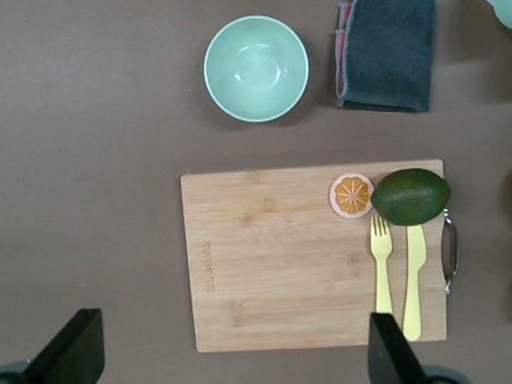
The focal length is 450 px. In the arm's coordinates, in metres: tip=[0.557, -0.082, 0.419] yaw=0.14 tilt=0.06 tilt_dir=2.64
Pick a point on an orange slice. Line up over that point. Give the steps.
Orange slice: pixel (351, 190)
Spot straight below the gripper: (274, 179)
Offset right in the picture ≈ 0.097 m
Offset up in the picture ≈ -0.015 m
Picture right, in the arm's axes = (cos(yaw), sin(yaw)) = (cos(0.14), sin(0.14)) = (0.990, 0.140)
Picture up, in the arm's axes = (-sin(yaw), cos(yaw)) = (-0.140, 0.990)
Move = offset right · picture right + offset up · picture up = 0.097 · (0.990, 0.140) + (-0.015) · (-0.140, 0.990) = (0.098, -0.001) m
New position = tip + move = (0.557, -0.082) + (0.098, -0.001) = (0.655, -0.083) m
Length of the move = √(0.098² + (-0.001)²) = 0.098 m
Lined up already (within 0.02 m)? 0.098 ≥ 0.02, so no
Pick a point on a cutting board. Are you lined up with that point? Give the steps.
Cutting board: pixel (283, 273)
Spot straight below the gripper: (274, 179)
Offset right in the picture ≈ 0.011 m
Offset up in the picture ≈ -0.123 m
Picture right, in the arm's axes = (cos(yaw), sin(yaw)) = (cos(0.14), sin(0.14)) = (0.990, 0.140)
Picture up, in the arm's axes = (-sin(yaw), cos(yaw)) = (-0.140, 0.990)
Move = offset right · picture right + offset up · picture up = 0.011 · (0.990, 0.140) + (-0.123) · (-0.140, 0.990) = (0.028, -0.120) m
New position = tip + move = (0.557, -0.082) + (0.028, -0.120) = (0.585, -0.202) m
Length of the move = √(0.028² + (-0.120)²) = 0.123 m
Lined up (within 0.02 m)? 0.123 ≥ 0.02, so no
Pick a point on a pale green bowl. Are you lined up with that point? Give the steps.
Pale green bowl: pixel (256, 57)
Spot straight below the gripper: (274, 179)
Offset right in the picture ≈ -0.019 m
Offset up in the picture ≈ 0.151 m
Picture right, in the arm's axes = (cos(yaw), sin(yaw)) = (cos(0.14), sin(0.14)) = (0.990, 0.140)
Picture up, in the arm's axes = (-sin(yaw), cos(yaw)) = (-0.140, 0.990)
Move = offset right · picture right + offset up · picture up = -0.019 · (0.990, 0.140) + 0.151 · (-0.140, 0.990) = (-0.040, 0.147) m
New position = tip + move = (0.557, -0.082) + (-0.040, 0.147) = (0.517, 0.065) m
Length of the move = √((-0.040)² + 0.147²) = 0.152 m
Lined up (within 0.02 m)? 0.152 ≥ 0.02, so no
